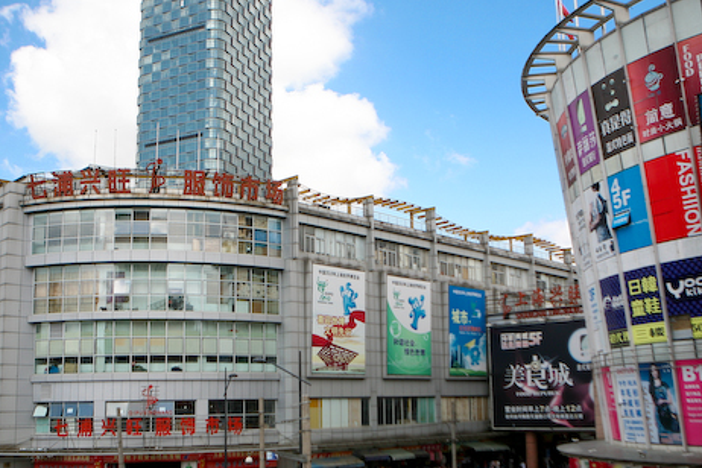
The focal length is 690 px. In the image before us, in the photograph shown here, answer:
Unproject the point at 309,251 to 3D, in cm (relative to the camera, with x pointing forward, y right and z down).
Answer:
(5400, -327, 139)

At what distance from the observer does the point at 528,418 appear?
182ft

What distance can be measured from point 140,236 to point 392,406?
2439cm

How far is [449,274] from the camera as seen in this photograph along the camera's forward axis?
65.3 metres

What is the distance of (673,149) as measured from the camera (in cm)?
3108

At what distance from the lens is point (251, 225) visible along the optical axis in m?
51.6

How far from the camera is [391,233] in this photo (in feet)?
198

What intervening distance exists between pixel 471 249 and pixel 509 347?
44.5 ft

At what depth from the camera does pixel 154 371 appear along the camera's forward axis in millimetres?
47486

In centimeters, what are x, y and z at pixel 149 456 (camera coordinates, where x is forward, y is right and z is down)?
(4490, -1333, 1473)

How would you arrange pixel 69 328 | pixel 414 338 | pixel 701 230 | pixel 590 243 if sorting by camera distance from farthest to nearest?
pixel 414 338 > pixel 69 328 > pixel 590 243 > pixel 701 230

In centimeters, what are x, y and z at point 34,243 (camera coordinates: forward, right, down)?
(4982, -2299, 73)

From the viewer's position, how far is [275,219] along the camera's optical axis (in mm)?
52939

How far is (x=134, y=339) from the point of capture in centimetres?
4782

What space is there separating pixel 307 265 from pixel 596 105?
24.8 metres

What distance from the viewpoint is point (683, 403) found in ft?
102

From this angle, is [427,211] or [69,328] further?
[427,211]

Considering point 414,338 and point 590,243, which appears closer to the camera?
point 590,243

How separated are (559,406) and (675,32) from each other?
31.5m

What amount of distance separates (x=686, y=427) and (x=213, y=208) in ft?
109

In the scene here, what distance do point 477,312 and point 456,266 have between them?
16.0 ft

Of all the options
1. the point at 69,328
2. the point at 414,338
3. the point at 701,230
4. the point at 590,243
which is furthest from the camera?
the point at 414,338
